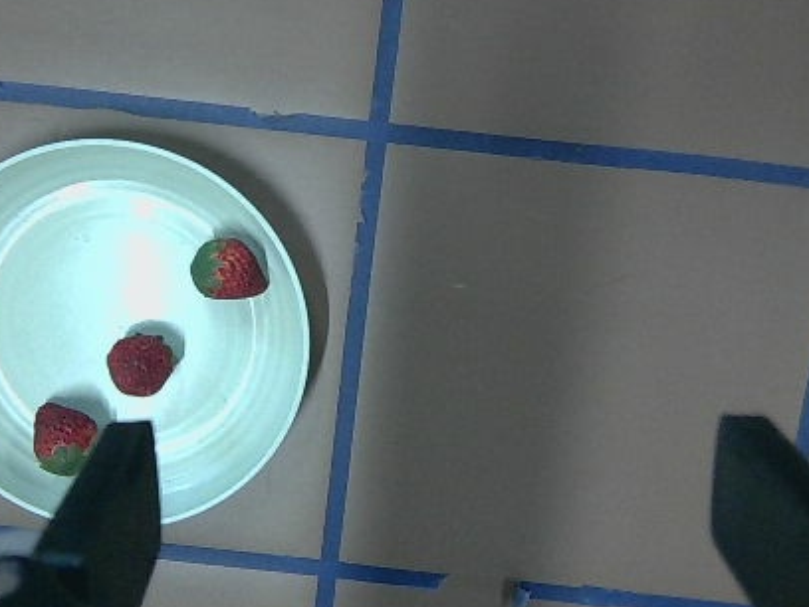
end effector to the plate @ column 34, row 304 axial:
298 millimetres
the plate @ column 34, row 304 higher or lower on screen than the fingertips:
higher
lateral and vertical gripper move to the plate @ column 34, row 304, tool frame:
left by 187 millimetres, down by 67 millimetres
